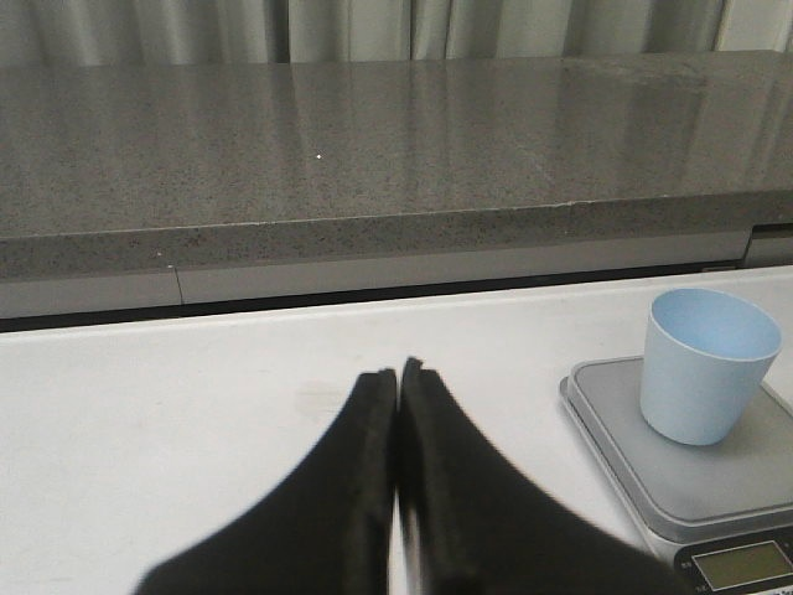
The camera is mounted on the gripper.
Prompt: depth from camera for the scale platform
Response: About 372 millimeters

Prompt: How big is the cup along its longest side?
Response: About 101 millimeters

